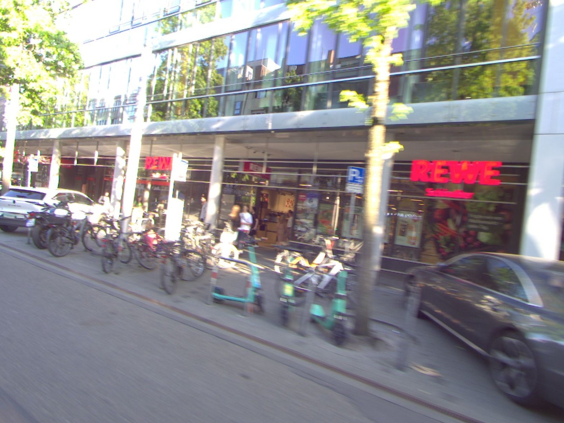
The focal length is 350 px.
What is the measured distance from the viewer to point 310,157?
1369 cm

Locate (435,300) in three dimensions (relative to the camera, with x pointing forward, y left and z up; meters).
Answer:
(5.55, -2.52, -1.40)

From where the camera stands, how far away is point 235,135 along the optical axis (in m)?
12.2

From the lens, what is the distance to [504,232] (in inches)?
401

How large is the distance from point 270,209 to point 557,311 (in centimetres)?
2369

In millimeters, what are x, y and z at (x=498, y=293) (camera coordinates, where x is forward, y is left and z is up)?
(4170, -2709, -981)

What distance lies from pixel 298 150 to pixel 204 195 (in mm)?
6875

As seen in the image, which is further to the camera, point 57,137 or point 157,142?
point 57,137

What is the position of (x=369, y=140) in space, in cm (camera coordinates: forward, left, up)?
(534, -136, 105)

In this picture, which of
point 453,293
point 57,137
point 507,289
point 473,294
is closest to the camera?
point 507,289

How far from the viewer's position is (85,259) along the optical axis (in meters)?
9.05

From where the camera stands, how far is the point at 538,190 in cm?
686

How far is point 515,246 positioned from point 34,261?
41.8 feet

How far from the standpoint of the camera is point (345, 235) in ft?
43.4

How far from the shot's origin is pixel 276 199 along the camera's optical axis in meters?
27.1

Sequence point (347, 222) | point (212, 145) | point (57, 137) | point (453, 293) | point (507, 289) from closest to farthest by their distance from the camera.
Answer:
point (507, 289)
point (453, 293)
point (347, 222)
point (212, 145)
point (57, 137)

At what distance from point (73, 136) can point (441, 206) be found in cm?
1776

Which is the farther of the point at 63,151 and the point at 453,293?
the point at 63,151

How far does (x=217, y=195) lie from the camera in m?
13.1

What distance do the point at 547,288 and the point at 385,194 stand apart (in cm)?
585

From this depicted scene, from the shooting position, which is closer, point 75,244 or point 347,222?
point 75,244

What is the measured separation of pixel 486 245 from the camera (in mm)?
10426

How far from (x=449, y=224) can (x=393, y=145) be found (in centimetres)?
712
